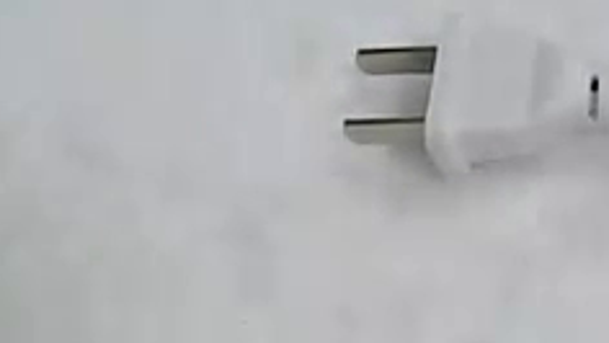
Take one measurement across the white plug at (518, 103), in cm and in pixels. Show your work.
True span ≈ 1.7 cm
Edges: (508, 159), (530, 37)
Apparent span = √((530 − 508)² + (159 − 37)²) = 124 px
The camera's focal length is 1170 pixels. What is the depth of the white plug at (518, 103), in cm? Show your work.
Distance from the camera = focal length × true span / apparent span = 1170 × 1.7 / 124 = 16.0 cm
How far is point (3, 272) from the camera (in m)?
0.168
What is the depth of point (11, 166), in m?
0.173
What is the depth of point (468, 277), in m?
0.157
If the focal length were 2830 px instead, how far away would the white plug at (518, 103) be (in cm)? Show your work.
Distance from the camera = focal length × true span / apparent span = 2830 × 1.7 / 124 = 38.8 cm
